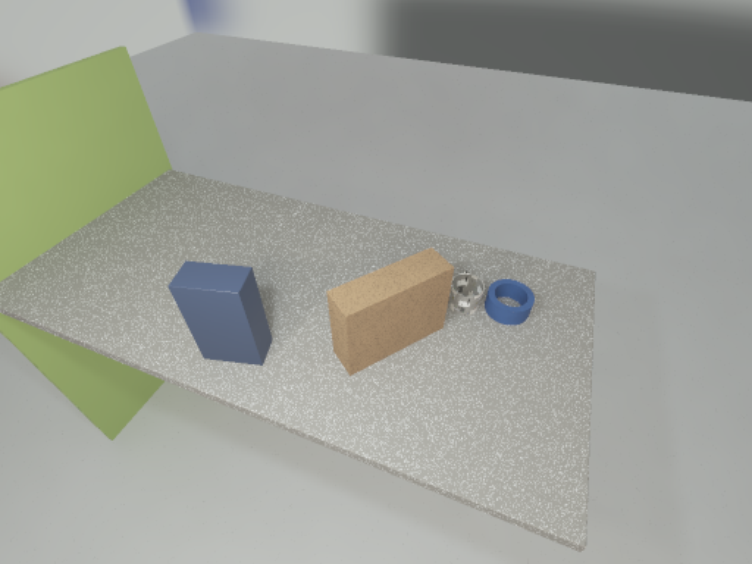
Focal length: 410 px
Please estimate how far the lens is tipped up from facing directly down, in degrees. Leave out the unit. 45
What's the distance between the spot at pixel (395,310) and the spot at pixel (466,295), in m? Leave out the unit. 0.212
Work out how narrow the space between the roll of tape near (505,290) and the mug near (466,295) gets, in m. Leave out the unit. 0.012
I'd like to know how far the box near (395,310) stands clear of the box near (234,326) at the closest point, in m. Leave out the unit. 0.142
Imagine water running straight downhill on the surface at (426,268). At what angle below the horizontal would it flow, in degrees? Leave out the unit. 0
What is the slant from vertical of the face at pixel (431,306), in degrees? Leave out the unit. 0
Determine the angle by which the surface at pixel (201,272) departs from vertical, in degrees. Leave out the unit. 90
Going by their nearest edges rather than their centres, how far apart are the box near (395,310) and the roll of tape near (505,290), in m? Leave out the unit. 0.118
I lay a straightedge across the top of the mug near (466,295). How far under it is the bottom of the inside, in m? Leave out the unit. 0.065
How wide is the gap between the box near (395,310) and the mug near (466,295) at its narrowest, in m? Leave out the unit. 0.047
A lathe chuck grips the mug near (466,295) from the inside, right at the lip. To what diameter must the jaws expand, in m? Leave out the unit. 0.072
